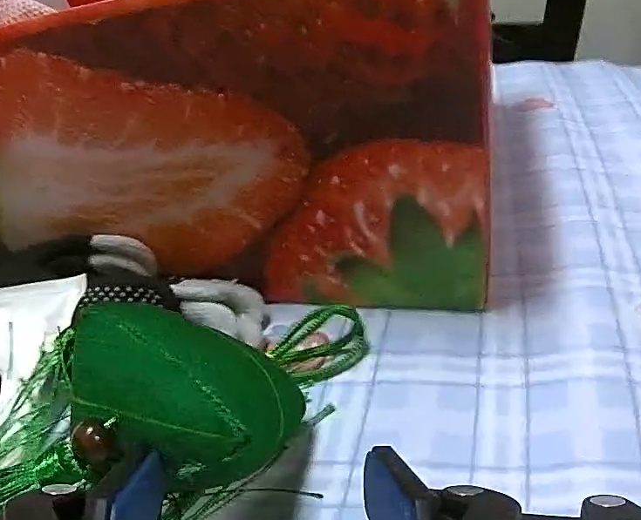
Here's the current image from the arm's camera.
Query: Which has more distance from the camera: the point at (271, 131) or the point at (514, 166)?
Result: The point at (514, 166)
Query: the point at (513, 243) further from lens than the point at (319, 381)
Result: Yes
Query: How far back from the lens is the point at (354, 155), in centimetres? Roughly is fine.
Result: 21 centimeters
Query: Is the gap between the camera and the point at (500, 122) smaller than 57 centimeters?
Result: Yes
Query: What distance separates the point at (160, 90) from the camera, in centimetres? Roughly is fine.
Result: 22 centimeters
